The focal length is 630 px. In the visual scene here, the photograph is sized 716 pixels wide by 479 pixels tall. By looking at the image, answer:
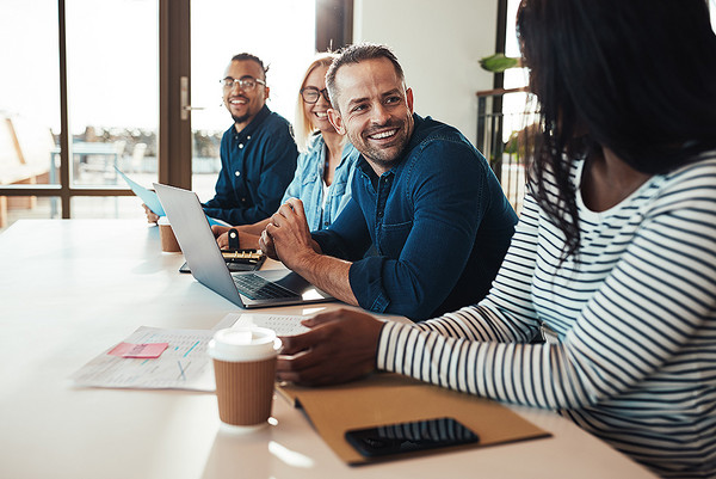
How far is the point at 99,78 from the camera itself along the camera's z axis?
4.12 meters

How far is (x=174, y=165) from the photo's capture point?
425 centimetres

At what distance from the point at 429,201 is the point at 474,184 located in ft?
0.40

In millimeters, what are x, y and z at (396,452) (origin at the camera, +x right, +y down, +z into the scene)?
(41, 224, 664)

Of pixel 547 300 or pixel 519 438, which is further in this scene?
pixel 547 300

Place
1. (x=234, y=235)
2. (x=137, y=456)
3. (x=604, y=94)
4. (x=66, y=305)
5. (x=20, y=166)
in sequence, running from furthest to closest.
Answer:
(x=20, y=166), (x=234, y=235), (x=66, y=305), (x=604, y=94), (x=137, y=456)

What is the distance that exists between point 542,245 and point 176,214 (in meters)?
0.89

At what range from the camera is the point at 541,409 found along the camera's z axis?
79cm

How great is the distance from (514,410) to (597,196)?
359mm

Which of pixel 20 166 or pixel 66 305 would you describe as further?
pixel 20 166

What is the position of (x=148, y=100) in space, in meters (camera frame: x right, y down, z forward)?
(-1.39, -0.92, 4.18)

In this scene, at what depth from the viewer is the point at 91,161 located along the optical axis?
13.9 feet

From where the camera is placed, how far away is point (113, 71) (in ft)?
13.5

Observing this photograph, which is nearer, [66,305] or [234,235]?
[66,305]

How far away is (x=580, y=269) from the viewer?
0.91 metres

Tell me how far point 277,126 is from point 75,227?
1.17 m

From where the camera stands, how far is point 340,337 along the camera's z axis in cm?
85

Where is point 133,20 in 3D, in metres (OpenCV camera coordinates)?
(-1.46, -1.41, 4.09)

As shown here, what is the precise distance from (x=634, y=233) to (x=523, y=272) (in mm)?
255

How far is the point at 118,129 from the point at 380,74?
10.1 feet

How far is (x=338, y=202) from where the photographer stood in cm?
226

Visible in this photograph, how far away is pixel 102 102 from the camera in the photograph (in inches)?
164

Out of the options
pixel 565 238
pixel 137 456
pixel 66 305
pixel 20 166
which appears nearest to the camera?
pixel 137 456
